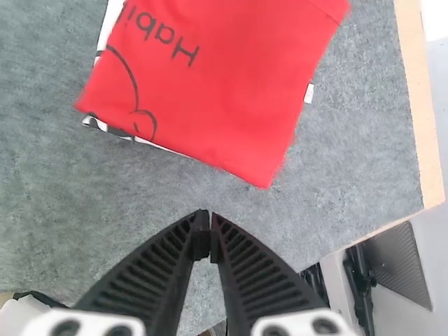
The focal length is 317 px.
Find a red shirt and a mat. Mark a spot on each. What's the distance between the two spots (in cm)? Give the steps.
Red shirt: at (217, 78), depth ~ 23.3 cm
Mat: at (84, 196), depth ~ 26.3 cm
Difference across the image ~ 14.2 cm
Depth difference = 26.3 - 23.3 = 3.0 cm
Straight-line distance = sqrt(difference across the image**2 + depth difference**2) = sqrt(14.2**2 + 3.0**2) = 14.5 cm
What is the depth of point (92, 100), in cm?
21.9
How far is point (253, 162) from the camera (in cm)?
22.4
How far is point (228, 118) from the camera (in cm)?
22.8
